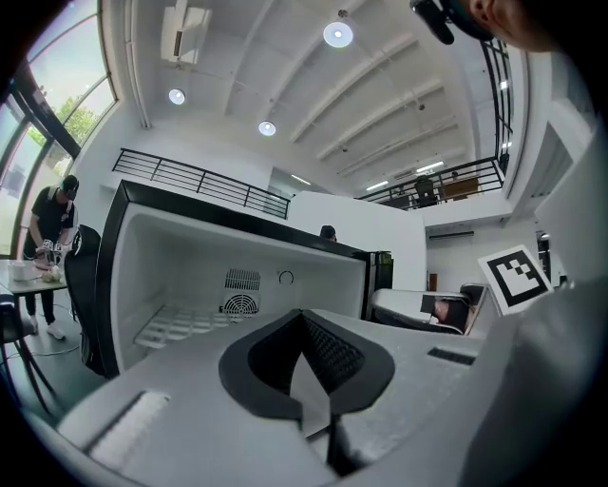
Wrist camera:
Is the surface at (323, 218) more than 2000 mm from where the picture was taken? yes
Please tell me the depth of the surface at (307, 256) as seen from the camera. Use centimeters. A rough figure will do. Around 23 cm.
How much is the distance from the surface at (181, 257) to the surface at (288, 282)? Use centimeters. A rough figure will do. approx 28 cm
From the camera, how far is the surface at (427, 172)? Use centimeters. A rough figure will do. Maybe 436 cm.
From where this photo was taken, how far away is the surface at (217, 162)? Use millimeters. Close to 3665 mm.
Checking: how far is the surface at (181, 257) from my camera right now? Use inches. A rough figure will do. Somewhere near 10 in.
